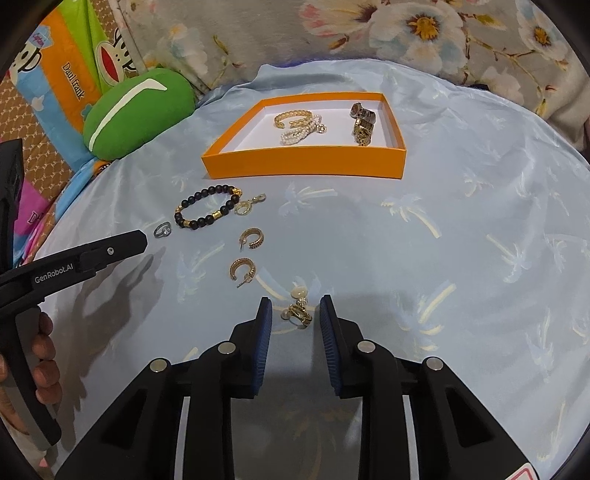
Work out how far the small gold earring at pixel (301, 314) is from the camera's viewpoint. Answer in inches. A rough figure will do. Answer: Roughly 5 inches.
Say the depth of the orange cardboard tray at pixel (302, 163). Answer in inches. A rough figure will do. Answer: It's about 8 inches away.
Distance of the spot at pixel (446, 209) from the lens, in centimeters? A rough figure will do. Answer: It's 16 centimeters away.
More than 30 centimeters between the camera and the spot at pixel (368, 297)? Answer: No.
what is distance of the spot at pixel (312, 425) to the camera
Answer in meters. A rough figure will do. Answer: Roughly 0.09 meters.
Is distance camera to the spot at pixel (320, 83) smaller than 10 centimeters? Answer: No.
